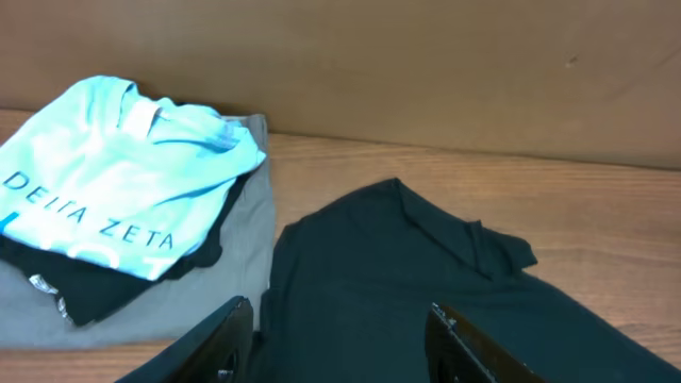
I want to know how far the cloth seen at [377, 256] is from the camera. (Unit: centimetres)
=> 45.0
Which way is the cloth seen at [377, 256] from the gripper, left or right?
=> right
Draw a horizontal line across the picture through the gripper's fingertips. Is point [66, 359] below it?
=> yes
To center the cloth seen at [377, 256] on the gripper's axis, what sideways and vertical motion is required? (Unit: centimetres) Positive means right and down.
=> 4.6, 20.1
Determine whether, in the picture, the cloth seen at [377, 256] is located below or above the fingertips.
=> above
